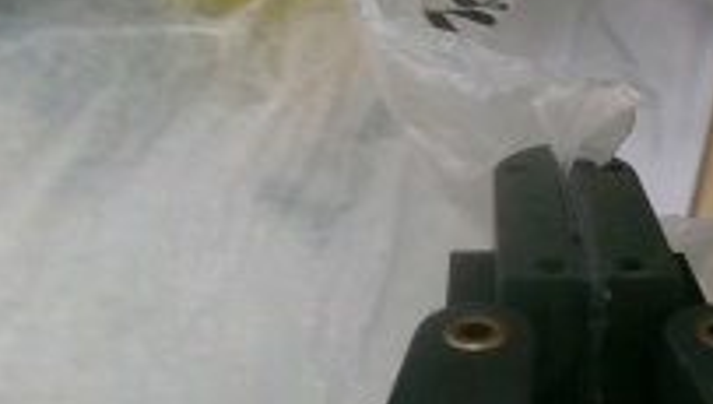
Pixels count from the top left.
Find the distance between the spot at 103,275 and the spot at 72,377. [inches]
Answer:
1.2in.
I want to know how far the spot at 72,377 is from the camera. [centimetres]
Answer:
19.1cm.
